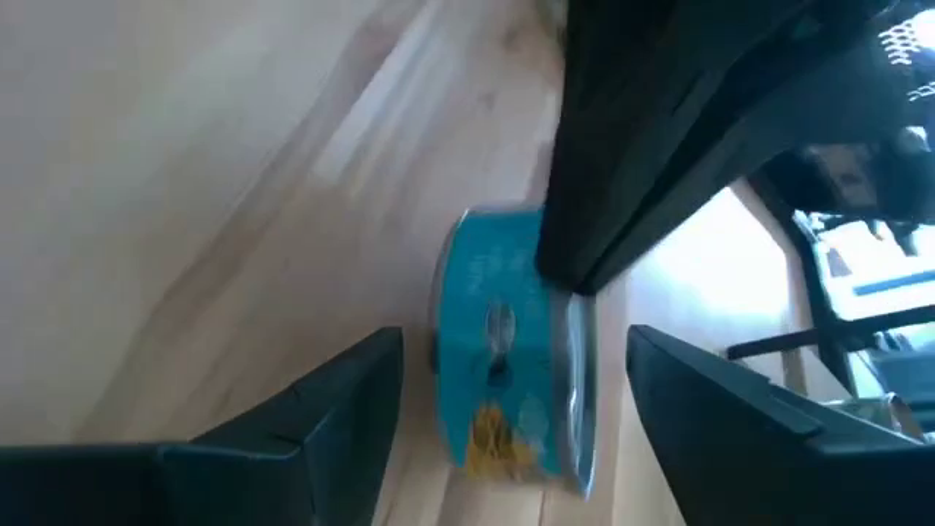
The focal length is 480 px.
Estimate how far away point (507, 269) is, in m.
0.11
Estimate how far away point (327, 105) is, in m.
0.17
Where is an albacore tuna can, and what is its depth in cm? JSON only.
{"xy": [514, 326], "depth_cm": 10.6}
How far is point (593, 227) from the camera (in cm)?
9.7
